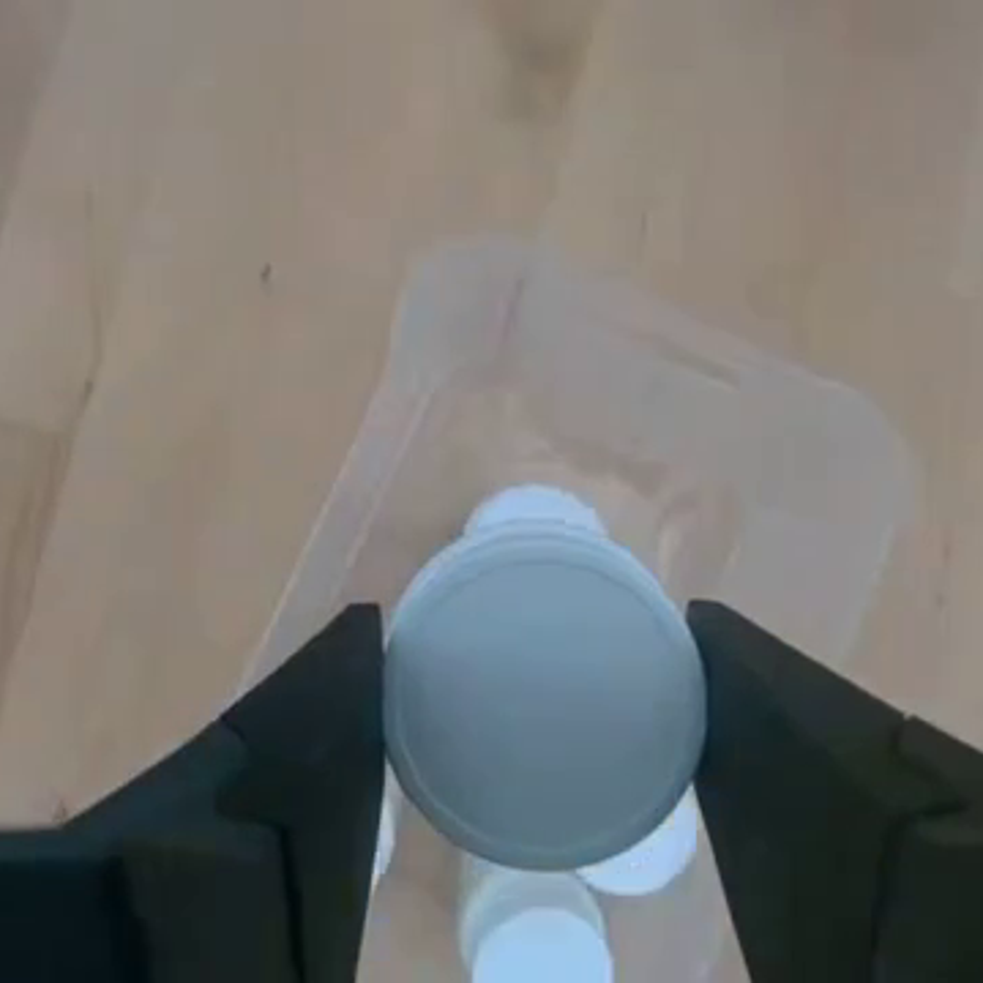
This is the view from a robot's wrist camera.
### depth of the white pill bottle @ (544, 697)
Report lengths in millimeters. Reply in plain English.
The distance between the lens and the white pill bottle @ (544, 697) is 94 mm.

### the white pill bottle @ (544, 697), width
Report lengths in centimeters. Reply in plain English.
The white pill bottle @ (544, 697) is approximately 3.6 cm in width.

